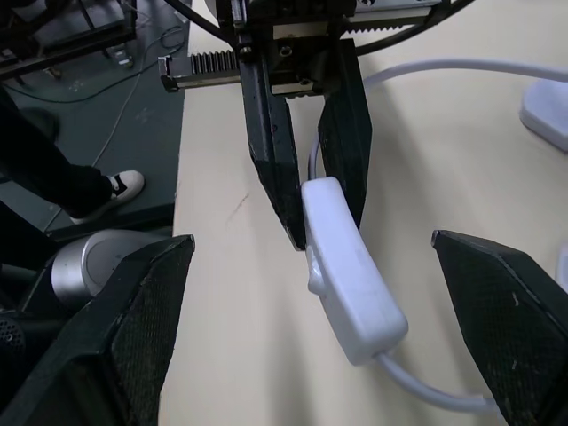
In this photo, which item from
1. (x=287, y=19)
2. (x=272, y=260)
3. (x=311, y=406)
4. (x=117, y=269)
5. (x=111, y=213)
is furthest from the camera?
(x=111, y=213)

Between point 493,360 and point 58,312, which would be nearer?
point 493,360

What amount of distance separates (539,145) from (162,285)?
226mm

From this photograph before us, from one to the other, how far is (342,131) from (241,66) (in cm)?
4.5

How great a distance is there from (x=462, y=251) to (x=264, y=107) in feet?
0.249

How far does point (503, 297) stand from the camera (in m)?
0.071

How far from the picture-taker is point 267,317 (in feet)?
0.599

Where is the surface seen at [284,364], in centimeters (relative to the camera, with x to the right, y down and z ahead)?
(0.2, 7.4, 17.0)

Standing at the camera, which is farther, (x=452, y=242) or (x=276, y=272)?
(x=276, y=272)

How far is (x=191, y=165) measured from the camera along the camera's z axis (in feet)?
0.808

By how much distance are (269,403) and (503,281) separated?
0.129 m

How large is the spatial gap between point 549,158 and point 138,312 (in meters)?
0.232

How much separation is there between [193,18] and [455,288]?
154 millimetres

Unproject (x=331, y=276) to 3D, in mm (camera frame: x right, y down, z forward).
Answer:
(13, 16, 90)

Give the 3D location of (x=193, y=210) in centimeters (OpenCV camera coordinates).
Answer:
(-5.6, -0.1, 22.7)

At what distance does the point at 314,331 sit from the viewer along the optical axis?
6.89 inches

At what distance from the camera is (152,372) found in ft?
0.232

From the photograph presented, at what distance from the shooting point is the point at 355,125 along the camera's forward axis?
0.119m

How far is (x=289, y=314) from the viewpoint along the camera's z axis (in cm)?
18.1

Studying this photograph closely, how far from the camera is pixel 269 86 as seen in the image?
0.123 m

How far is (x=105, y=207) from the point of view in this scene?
112.1 cm

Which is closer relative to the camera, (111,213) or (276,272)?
(276,272)

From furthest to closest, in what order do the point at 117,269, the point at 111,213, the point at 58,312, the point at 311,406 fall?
the point at 111,213 > the point at 58,312 > the point at 311,406 > the point at 117,269
